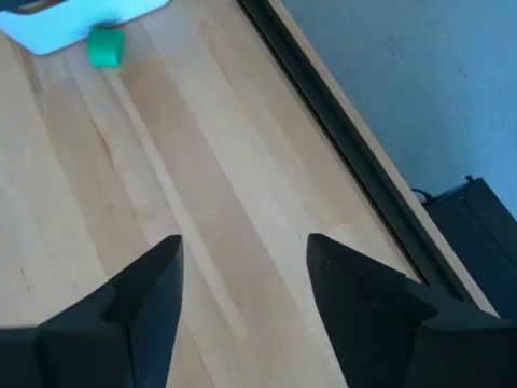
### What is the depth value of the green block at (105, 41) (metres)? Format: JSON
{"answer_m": 0.361}

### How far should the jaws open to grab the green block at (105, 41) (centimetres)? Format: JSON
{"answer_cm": 3.6}

